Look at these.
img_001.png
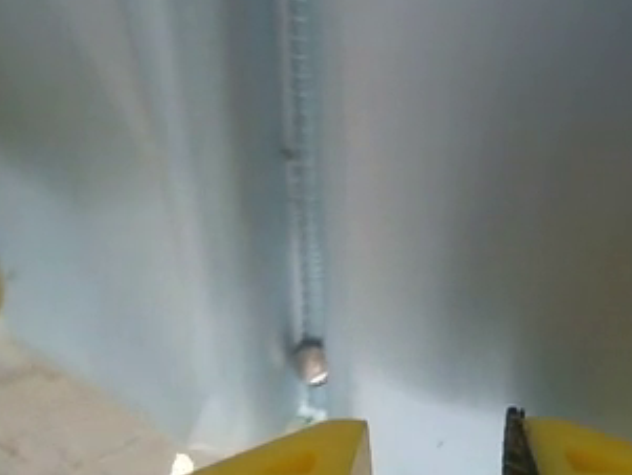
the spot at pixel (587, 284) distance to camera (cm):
9
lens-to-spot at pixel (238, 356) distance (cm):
12
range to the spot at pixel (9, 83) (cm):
12
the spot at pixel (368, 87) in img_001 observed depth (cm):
9
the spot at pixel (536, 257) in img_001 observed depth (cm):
9
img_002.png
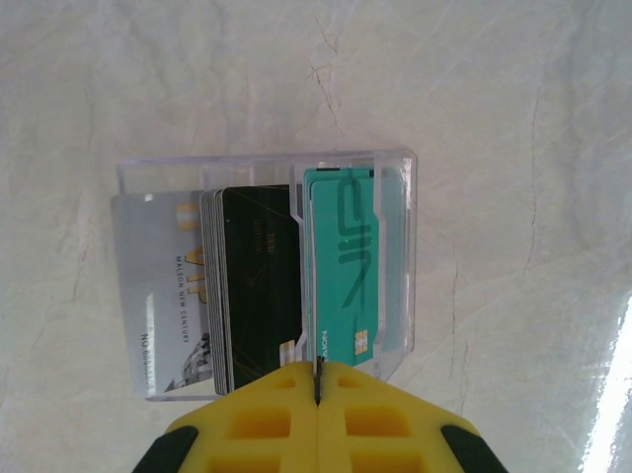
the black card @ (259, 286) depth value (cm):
16
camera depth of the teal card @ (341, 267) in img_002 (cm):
16
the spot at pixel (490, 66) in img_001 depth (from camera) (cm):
8
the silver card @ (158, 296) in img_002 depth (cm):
16
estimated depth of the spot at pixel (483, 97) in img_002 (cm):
18
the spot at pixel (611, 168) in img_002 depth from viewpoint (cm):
18
